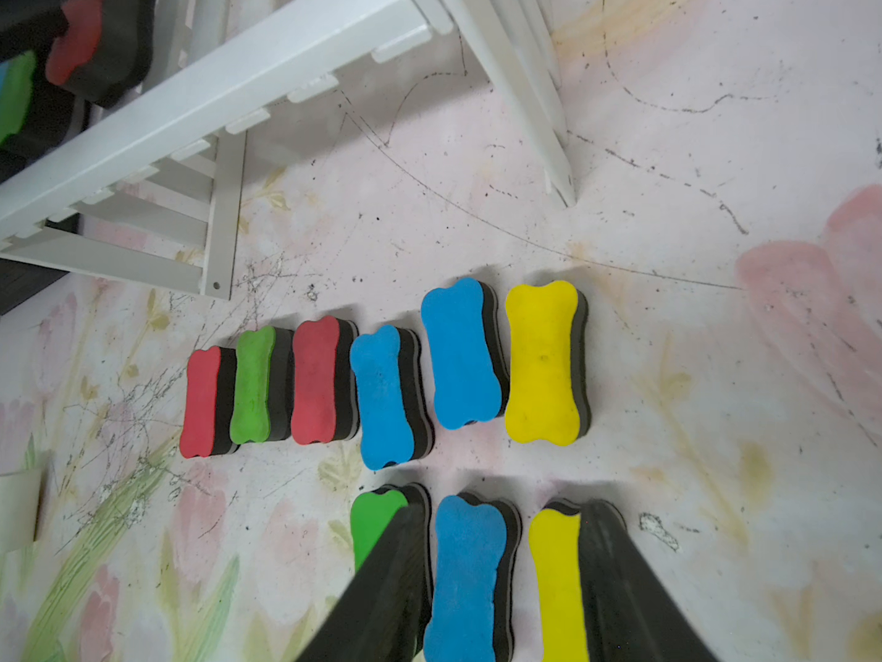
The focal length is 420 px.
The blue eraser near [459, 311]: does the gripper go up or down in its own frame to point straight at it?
down

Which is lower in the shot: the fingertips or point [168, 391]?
the fingertips

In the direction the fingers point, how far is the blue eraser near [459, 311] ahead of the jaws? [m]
0.132

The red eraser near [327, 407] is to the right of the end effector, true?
nope

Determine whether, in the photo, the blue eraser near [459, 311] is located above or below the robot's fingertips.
above

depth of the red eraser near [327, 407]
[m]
0.247

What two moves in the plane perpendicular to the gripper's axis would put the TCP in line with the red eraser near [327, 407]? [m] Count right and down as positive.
[-0.102, 0.081]

